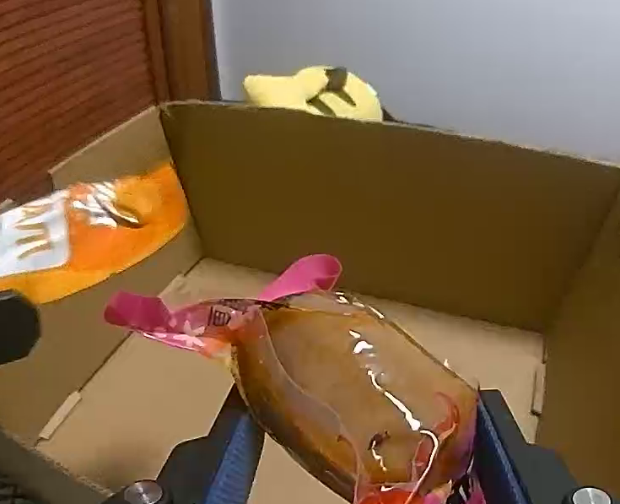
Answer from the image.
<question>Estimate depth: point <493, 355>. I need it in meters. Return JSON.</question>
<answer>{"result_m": 0.298}</answer>
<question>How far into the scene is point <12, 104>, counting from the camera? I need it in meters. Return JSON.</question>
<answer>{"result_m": 0.800}</answer>
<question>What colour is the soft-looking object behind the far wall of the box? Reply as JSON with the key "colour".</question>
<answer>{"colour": "yellow"}</answer>
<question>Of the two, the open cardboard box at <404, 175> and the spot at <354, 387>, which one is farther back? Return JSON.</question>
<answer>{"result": "open cardboard box"}</answer>
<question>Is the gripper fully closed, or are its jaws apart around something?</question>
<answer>jaws apart, holding a package</answer>
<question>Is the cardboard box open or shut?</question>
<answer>open</answer>
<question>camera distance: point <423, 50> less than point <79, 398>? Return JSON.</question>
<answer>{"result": false}</answer>
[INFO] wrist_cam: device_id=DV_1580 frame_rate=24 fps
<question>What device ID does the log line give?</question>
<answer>DV_1580</answer>
